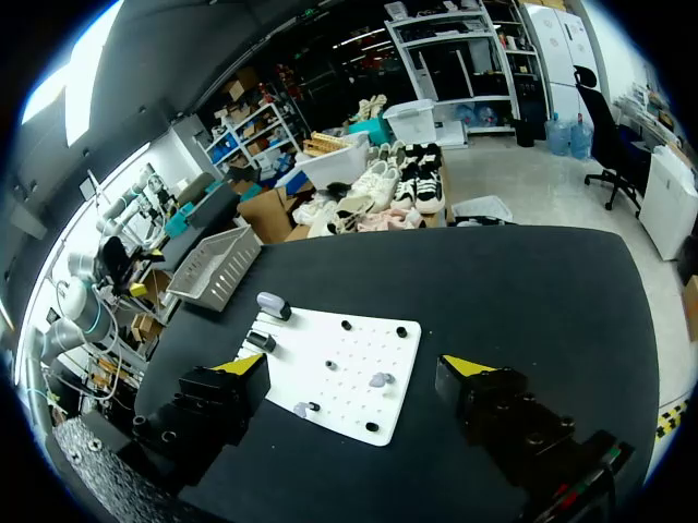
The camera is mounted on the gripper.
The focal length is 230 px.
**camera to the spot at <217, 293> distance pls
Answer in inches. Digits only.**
19.0

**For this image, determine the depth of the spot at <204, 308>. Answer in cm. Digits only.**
54.2

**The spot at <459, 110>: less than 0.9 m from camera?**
no

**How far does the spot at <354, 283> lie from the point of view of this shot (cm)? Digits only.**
38.0

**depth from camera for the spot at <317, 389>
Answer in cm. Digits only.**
26.9

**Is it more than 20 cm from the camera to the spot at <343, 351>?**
yes

